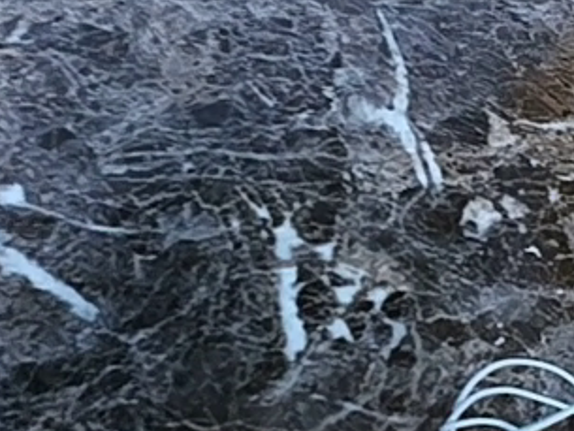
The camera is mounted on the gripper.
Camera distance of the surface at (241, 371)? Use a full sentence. The surface at (241, 371) has a depth from the camera of 6.6 in.
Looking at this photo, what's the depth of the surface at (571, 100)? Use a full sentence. The surface at (571, 100) is at a depth of 9.3 in.
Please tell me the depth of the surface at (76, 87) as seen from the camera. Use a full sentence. The depth at the surface at (76, 87) is 7.2 in.
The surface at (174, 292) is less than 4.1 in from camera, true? no
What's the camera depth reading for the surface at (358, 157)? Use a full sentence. By my estimate, the surface at (358, 157) is 7.9 in from the camera.
